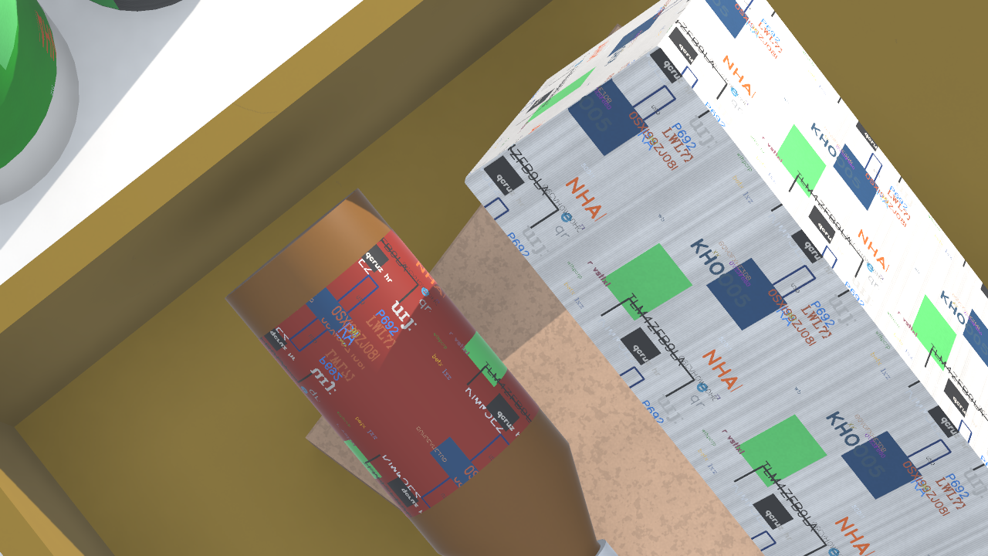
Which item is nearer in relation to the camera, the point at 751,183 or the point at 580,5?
the point at 751,183

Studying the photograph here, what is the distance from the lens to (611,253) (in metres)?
0.609

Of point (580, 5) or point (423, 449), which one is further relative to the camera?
point (580, 5)

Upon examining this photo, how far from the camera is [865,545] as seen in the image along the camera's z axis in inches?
24.52

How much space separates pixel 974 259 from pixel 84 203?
0.935ft

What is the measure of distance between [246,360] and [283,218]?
47 millimetres

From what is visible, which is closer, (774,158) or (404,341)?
(774,158)

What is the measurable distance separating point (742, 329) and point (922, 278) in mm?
55

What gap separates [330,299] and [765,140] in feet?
0.440

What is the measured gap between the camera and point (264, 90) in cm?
64.3

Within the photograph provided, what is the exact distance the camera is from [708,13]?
0.607 meters

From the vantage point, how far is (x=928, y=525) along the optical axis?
2.013 feet

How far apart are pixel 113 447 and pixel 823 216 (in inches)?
10.23

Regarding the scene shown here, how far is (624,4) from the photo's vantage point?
2.515 ft

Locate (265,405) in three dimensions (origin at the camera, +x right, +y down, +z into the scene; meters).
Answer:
(-0.072, 0.040, 0.748)

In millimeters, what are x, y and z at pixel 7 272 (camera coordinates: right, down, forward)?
(-155, -2, 757)

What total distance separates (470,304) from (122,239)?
0.123 metres

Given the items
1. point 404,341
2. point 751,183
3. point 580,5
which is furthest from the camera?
point 580,5

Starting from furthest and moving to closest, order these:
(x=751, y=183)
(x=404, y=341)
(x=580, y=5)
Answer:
(x=580, y=5)
(x=404, y=341)
(x=751, y=183)

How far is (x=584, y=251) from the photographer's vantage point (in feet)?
2.005

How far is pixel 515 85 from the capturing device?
763 millimetres

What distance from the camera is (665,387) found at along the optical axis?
0.622 metres

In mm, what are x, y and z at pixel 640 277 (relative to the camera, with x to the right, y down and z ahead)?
(38, 0, 609)
